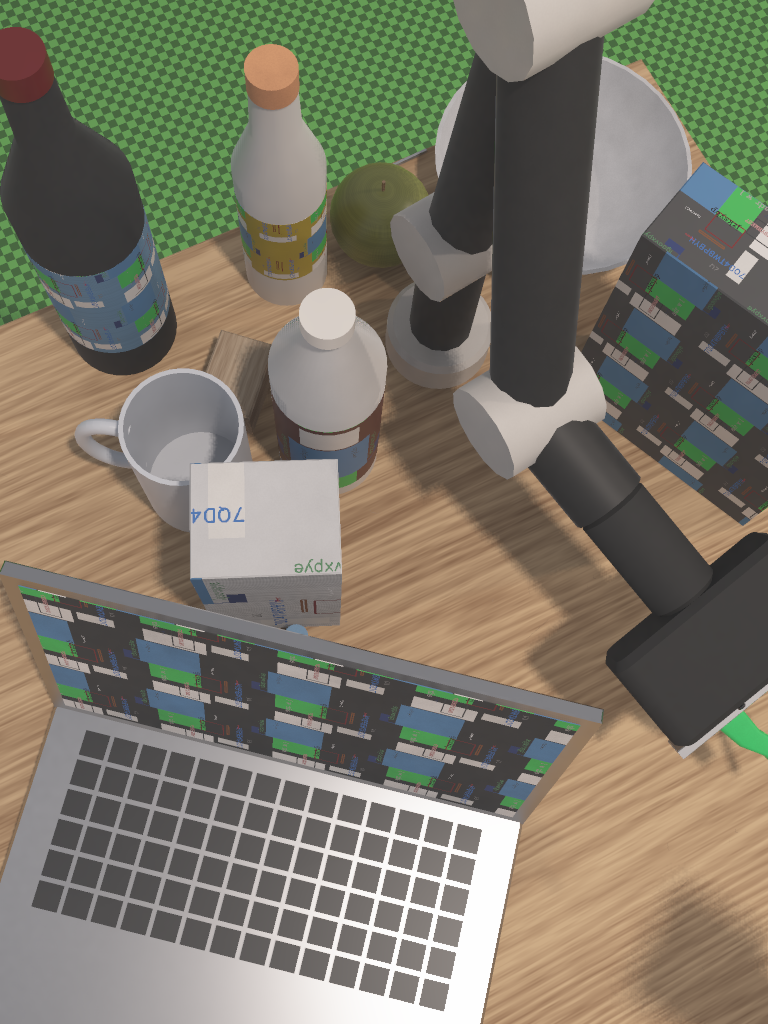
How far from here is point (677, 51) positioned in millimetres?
1638

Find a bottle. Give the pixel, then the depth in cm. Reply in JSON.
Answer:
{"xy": [80, 219], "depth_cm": 62.9}

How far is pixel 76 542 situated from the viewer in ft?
2.570

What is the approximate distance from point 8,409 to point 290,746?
0.319 metres

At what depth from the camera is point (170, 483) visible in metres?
0.683

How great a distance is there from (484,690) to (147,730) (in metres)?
0.269

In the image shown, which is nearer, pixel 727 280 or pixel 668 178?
pixel 727 280

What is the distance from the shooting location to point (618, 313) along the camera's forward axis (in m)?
0.695

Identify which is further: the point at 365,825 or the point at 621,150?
the point at 621,150

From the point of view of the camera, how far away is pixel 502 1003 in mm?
715

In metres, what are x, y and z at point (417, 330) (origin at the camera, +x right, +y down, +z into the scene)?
(0.023, -0.125, 0.786)

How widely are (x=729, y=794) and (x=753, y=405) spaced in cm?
26.4

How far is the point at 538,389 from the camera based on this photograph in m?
0.592

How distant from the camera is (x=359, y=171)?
804mm

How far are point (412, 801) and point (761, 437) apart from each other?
31.7cm

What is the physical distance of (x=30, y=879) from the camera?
0.711m

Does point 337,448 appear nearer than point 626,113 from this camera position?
Yes

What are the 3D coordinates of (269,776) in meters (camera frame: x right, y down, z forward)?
(-0.074, 0.170, 0.734)
